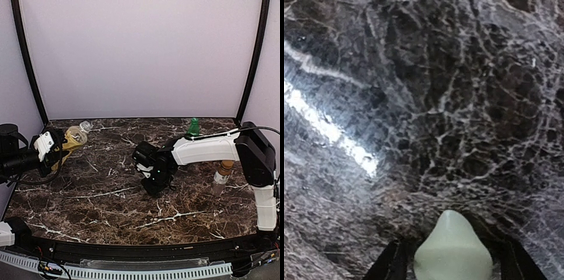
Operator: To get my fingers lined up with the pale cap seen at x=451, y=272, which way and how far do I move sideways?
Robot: The side-to-side move that centers the gripper on the pale cap seen at x=451, y=272 is 0.001 m to the left.
